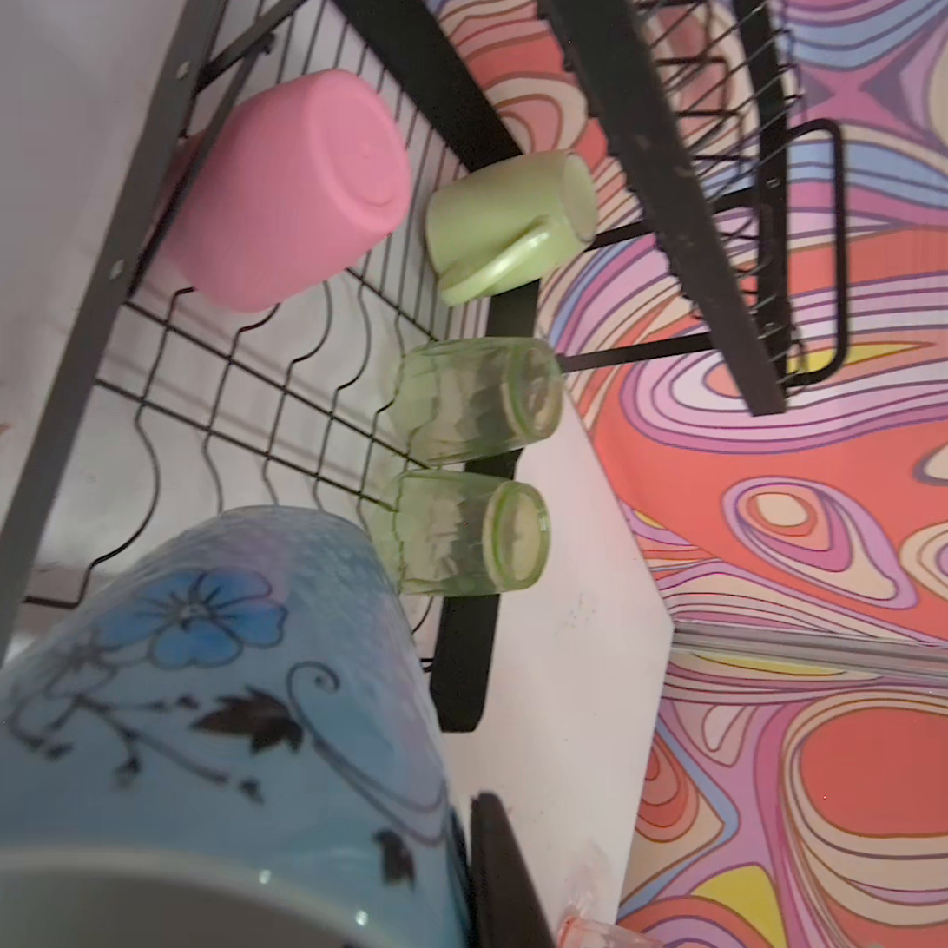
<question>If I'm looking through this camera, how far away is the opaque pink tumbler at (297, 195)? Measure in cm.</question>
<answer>23 cm</answer>
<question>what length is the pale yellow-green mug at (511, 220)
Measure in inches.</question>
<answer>5 in</answer>
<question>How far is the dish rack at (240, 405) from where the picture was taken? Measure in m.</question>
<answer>0.31 m</answer>
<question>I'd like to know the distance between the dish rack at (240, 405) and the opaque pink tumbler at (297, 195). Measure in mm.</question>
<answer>116 mm</answer>
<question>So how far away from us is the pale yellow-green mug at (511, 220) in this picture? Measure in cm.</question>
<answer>39 cm</answer>
